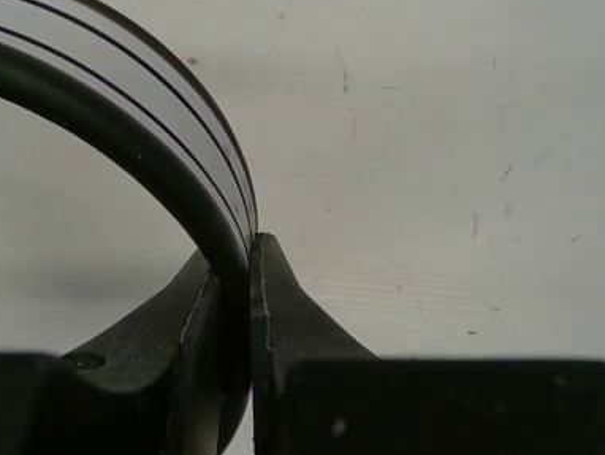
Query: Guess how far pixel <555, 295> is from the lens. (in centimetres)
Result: 40.7 cm.
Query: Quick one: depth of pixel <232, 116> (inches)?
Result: 17.1 in.
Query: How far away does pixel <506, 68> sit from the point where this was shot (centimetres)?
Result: 43.7 cm.
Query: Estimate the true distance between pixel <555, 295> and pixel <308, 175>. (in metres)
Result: 0.177 m.
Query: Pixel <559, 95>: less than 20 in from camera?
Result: Yes.
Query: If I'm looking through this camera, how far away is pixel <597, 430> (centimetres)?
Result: 3.5 cm.
